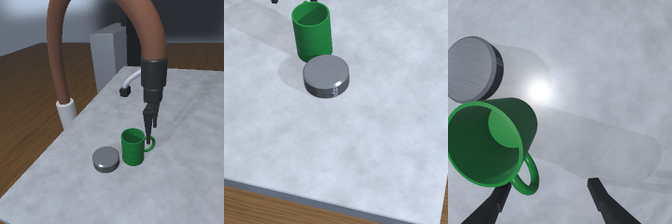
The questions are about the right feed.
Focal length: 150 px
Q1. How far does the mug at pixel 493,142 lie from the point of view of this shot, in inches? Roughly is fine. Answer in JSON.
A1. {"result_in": 7}

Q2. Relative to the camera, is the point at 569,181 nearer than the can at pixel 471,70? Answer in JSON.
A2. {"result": false}

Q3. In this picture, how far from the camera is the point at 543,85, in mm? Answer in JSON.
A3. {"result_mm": 191}

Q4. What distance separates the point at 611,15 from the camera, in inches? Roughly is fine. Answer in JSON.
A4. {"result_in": 7}

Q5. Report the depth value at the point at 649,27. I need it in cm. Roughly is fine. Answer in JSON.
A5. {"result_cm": 19}

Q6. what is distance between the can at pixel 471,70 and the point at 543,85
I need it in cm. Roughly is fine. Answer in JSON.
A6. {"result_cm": 9}

